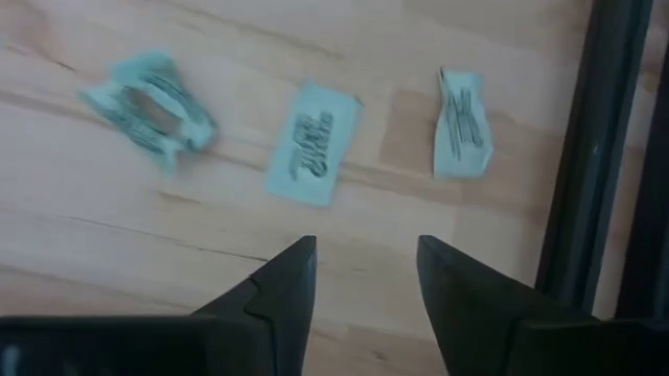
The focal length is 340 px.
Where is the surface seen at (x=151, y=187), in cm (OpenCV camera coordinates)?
(-9.4, -0.1, 17.2)

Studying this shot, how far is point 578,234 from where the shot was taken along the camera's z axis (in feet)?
0.608

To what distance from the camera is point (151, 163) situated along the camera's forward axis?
0.566ft

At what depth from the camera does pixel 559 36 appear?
0.203m

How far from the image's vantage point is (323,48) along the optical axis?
18.6cm

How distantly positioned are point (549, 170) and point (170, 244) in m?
0.216

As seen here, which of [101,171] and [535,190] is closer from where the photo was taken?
[101,171]

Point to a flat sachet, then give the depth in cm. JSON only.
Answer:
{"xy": [312, 143], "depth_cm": 18.3}

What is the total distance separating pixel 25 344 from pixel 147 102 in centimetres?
15.6

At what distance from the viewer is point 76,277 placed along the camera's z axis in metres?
0.167

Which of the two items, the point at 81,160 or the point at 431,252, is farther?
the point at 81,160

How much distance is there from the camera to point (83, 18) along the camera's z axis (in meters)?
0.171

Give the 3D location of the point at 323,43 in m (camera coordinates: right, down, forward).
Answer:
(-0.007, -0.080, 0.186)

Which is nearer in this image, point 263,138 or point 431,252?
point 431,252

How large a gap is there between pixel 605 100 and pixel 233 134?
20.8cm

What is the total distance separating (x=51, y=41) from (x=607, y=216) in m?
0.307

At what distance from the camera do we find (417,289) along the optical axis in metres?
0.188

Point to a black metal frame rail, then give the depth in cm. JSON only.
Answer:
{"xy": [613, 157], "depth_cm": 18.8}

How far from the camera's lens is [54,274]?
0.542 feet
